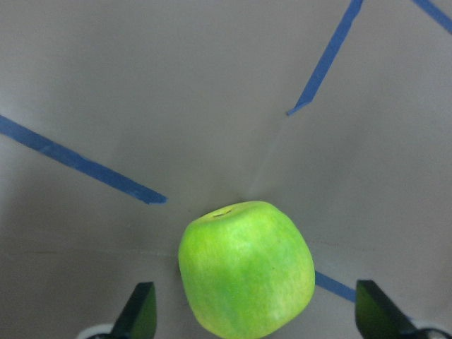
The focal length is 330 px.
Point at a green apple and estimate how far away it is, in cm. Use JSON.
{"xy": [247, 265], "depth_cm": 17.2}
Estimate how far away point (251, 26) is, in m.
0.23
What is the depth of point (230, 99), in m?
0.23
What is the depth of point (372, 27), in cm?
25.5
